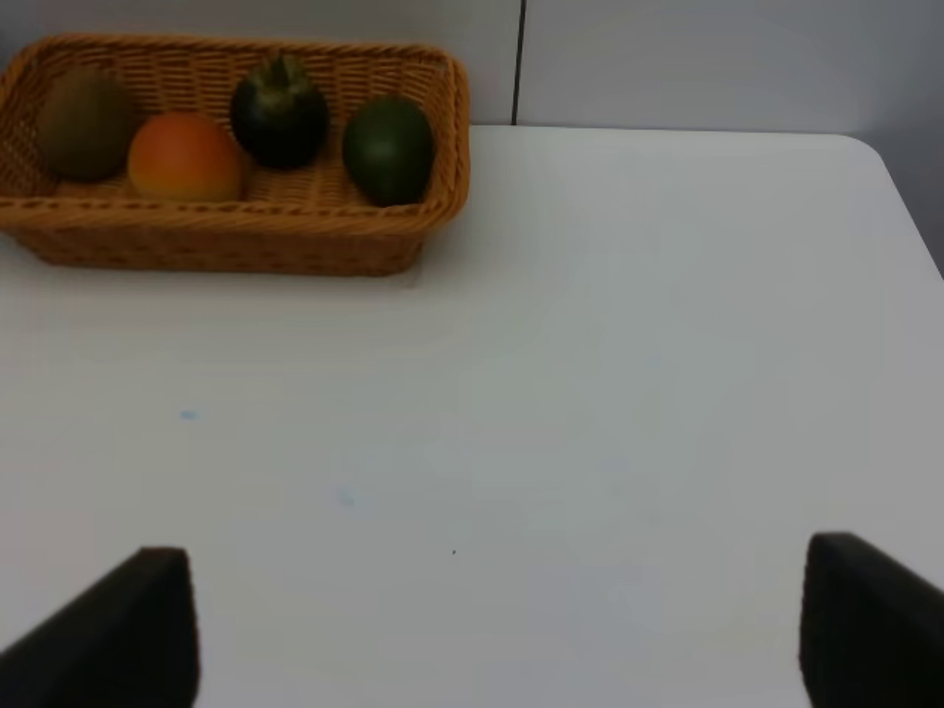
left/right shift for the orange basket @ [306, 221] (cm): left 9
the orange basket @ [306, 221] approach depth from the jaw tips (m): 0.38
